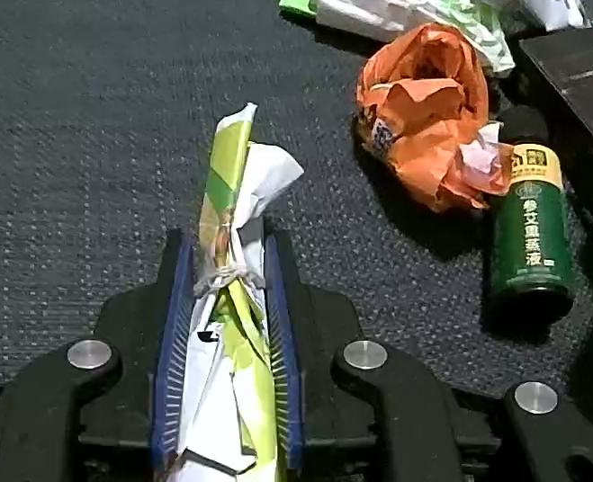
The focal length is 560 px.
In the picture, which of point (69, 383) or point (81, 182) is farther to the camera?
point (81, 182)

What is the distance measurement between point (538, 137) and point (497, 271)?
1.94 inches

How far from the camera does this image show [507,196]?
0.493 ft

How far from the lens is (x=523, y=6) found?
0.18 metres

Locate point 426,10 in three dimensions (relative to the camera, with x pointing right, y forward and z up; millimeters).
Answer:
(48, 181, 79)

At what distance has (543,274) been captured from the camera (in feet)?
0.44

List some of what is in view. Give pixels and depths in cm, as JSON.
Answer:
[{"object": "crumpled green-and-white wrapper", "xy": [230, 343], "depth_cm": 10.6}]

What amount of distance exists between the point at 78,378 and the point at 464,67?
0.429 feet

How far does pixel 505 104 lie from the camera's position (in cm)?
19.6

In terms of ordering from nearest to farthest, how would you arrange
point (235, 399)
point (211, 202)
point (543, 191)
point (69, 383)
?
point (69, 383) → point (235, 399) → point (211, 202) → point (543, 191)

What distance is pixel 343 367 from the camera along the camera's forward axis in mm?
83

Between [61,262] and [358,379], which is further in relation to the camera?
[61,262]

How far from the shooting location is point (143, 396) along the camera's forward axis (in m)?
0.08

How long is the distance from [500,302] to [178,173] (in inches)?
3.82

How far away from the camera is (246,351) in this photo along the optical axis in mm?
106

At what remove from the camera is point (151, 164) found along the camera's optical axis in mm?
158

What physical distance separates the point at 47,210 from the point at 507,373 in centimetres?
13.5

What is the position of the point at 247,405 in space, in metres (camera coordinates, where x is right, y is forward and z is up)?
(-0.008, 0.099, -0.030)
